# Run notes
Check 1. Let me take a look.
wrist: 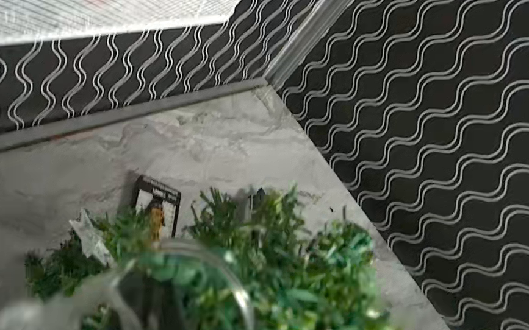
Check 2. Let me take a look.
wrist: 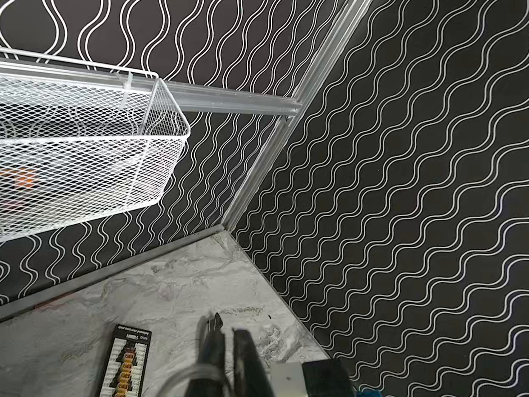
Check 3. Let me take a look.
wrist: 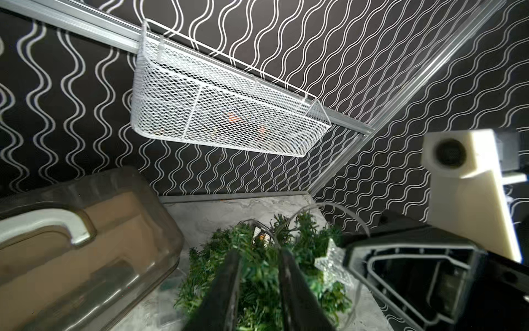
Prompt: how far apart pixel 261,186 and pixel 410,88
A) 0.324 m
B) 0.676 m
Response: B

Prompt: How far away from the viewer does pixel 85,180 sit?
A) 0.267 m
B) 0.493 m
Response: A

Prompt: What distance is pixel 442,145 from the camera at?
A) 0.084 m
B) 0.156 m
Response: B

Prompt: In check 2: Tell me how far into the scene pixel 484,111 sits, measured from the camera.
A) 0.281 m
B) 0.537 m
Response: B

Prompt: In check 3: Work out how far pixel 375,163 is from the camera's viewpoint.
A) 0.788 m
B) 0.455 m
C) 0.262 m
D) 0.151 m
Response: A

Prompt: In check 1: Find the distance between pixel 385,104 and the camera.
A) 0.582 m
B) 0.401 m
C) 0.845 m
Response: C

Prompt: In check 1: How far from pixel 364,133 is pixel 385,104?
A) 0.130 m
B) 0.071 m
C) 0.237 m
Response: B

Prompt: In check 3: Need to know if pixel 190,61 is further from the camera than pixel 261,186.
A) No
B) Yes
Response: A

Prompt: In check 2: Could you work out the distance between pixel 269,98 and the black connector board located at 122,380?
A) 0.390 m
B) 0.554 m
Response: B

